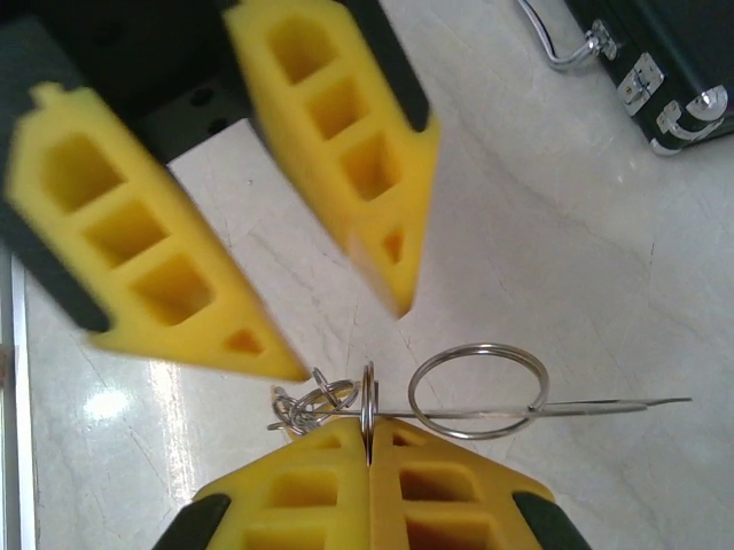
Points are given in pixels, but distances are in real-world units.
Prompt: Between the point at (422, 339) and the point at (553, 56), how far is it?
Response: roughly 26.1 centimetres

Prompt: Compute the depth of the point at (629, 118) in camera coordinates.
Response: The camera is 36.2 centimetres from the point at (629, 118).

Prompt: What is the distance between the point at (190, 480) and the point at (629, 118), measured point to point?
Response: Just about 42.2 centimetres.

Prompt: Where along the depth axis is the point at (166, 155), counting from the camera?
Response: It's roughly 12.3 centimetres from the lens.

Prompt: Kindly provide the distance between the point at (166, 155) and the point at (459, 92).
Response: About 30.7 centimetres, straight-line.

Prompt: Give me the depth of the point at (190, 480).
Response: 28.3 centimetres or so.

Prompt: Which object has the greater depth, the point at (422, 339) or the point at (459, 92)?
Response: That's the point at (459, 92).

